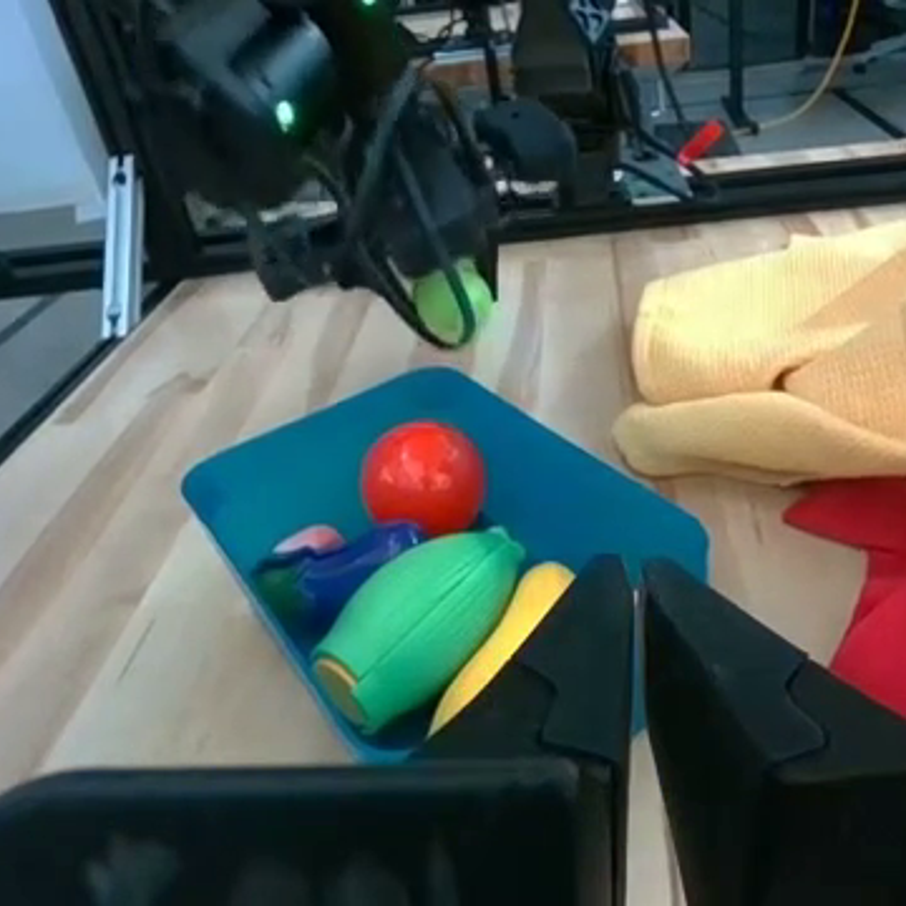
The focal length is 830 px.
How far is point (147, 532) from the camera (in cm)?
40.7
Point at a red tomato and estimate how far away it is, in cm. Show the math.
Position in the image: (424, 464)
Edge pixels: (366, 459), (484, 495)
Span in the image = √((484 - 366)² + (495 - 459)²) = 123 px
Real span ≈ 5.0 cm
Depth = focal length × real span / span in the image = 830 × 5.0 / 123 = 33.7 cm
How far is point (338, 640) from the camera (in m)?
0.269
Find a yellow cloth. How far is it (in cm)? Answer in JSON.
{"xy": [839, 353], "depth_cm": 36.3}
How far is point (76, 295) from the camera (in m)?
0.711
